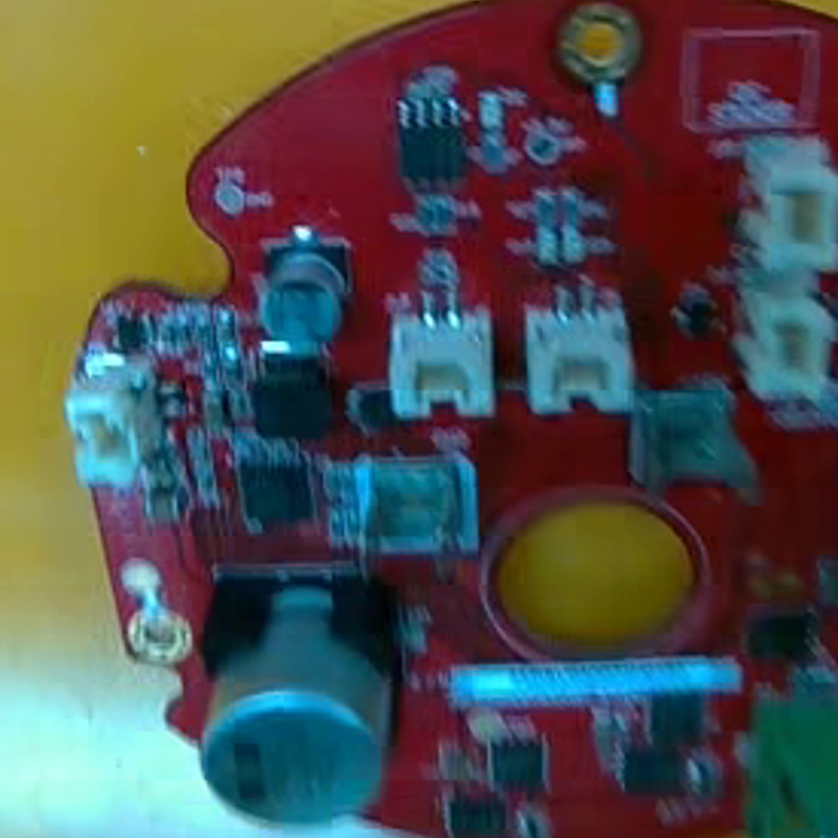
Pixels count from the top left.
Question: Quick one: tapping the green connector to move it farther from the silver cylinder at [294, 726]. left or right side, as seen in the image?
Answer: left

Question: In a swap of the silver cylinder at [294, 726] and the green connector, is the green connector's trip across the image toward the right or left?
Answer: left

